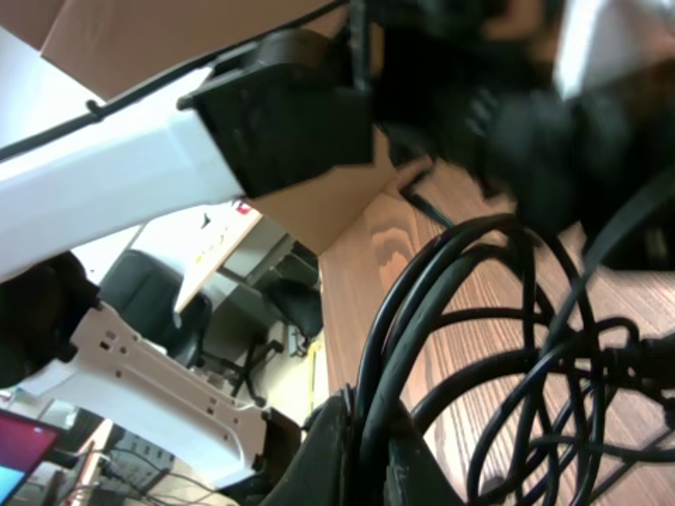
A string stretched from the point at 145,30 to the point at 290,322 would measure 206.5 cm.
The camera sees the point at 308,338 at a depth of 252.7 cm.
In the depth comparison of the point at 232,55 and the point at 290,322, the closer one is the point at 232,55.
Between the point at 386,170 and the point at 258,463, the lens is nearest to the point at 258,463.
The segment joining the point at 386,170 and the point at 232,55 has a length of 70.4 cm.
